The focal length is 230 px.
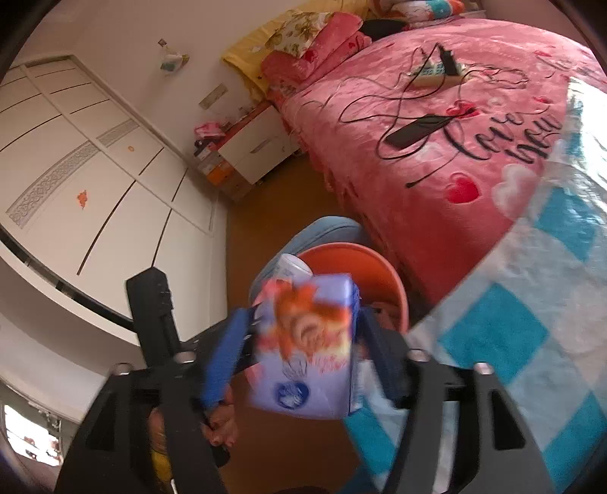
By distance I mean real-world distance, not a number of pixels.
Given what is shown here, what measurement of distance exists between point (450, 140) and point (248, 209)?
151.6cm

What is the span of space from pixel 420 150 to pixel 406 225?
0.141 metres

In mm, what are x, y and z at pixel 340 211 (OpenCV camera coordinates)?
(164, -192, 1093)

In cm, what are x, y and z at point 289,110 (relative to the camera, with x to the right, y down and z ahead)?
(-8.3, -72.1, 104.0)

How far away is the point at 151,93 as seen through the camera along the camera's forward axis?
126.7cm

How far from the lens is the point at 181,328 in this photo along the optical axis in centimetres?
85.9

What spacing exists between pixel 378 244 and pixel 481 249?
0.254 metres

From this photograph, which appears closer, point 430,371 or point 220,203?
point 430,371

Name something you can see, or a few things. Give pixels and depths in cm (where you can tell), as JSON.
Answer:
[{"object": "black phone", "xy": [414, 129], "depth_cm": 38.2}, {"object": "orange bin", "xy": [342, 258], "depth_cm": 30.6}, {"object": "pink bed", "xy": [436, 152], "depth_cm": 31.3}, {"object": "blue-and-white checked plastic cover", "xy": [531, 304]}, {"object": "purple box", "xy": [304, 361], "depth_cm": 9.5}, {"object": "nightstand", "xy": [258, 152], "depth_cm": 155.8}]

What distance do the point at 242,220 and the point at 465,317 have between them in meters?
1.624

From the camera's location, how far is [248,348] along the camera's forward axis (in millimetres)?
109

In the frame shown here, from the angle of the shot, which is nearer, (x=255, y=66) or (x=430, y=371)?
(x=430, y=371)

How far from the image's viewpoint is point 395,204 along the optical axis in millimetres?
348

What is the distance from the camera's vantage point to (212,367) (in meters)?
0.071

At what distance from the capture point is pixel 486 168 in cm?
23.9

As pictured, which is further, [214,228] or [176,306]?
[214,228]

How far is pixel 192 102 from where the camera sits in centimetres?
145.2

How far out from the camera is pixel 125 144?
110.4 cm
